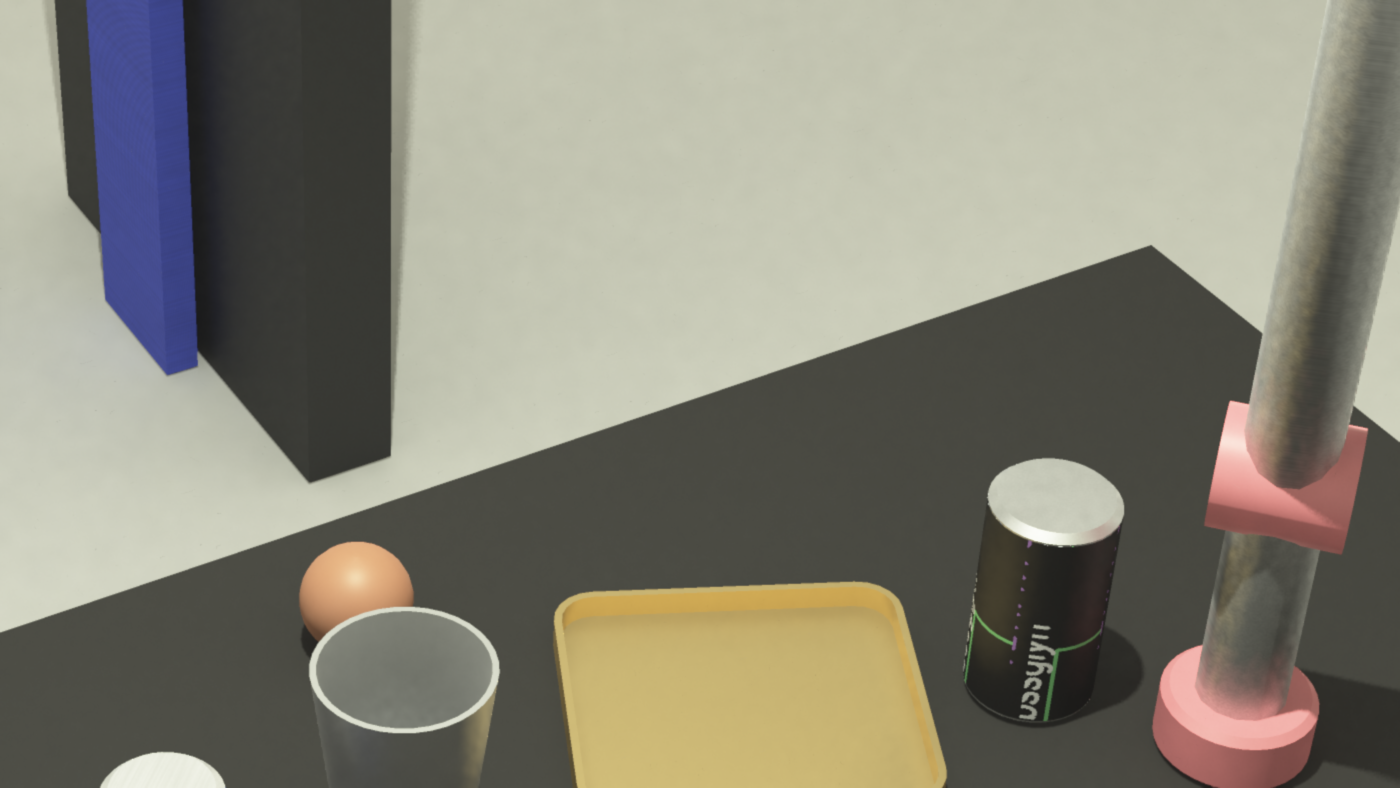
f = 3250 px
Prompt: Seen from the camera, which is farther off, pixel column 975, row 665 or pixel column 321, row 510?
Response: pixel column 321, row 510

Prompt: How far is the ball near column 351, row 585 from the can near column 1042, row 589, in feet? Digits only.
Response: 1.1

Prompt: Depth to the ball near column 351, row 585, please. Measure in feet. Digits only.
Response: 5.2

